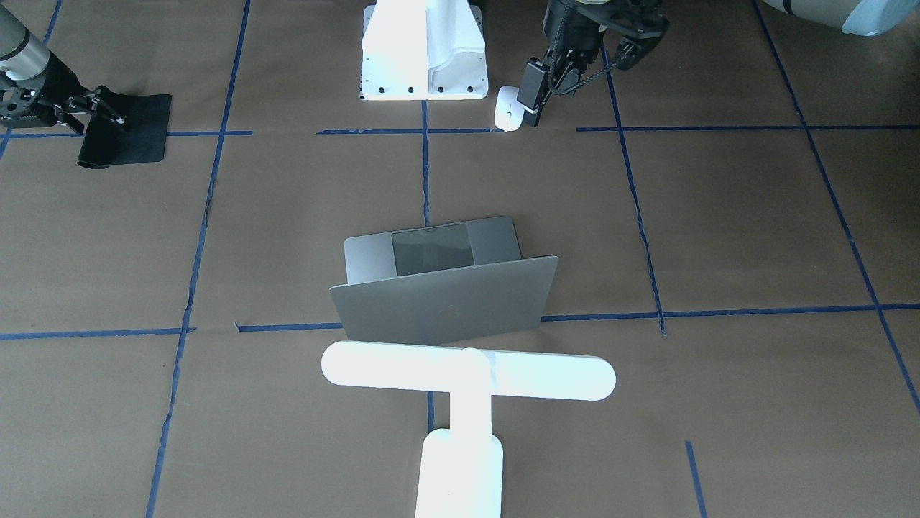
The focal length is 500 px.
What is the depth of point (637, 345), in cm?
83.7
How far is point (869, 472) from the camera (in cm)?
76.9
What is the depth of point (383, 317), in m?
0.702
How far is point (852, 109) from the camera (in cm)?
107.3
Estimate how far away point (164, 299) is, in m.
0.838
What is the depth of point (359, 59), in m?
1.065
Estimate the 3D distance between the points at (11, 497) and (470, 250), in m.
0.764
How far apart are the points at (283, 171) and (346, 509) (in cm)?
60.2
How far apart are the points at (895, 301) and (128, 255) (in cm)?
135.5
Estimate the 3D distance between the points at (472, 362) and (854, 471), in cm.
71.5
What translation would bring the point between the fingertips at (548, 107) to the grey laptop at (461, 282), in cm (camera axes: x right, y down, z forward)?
-12.3, 24.4, -3.1
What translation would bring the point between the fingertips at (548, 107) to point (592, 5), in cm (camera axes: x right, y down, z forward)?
2.0, -6.1, -15.9
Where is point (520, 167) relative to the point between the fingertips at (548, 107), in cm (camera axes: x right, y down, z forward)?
-0.8, 3.2, 27.6
